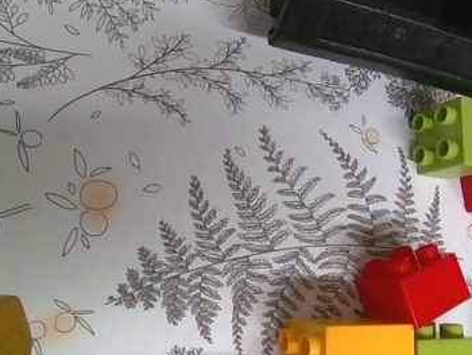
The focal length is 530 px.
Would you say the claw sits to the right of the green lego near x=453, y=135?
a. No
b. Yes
a
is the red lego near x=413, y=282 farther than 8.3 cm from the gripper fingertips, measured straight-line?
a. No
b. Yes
b
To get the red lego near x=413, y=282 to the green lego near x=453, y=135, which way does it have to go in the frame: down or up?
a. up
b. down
a
